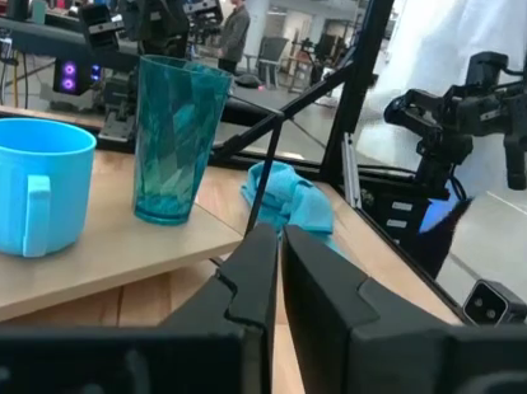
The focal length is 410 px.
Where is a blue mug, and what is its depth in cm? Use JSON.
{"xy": [47, 190], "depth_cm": 28.8}
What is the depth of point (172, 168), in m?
0.425
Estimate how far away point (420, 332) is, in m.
0.040
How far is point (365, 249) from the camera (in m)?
0.549
